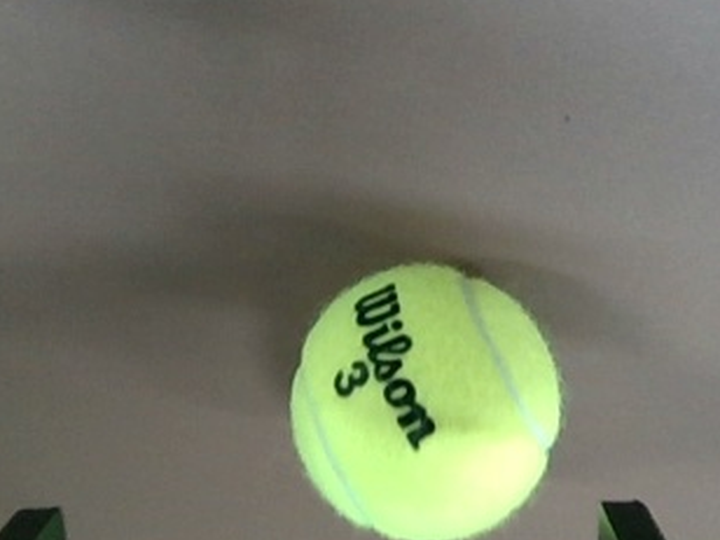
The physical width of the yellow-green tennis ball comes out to 6.3 cm.
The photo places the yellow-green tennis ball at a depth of 20.3 cm.
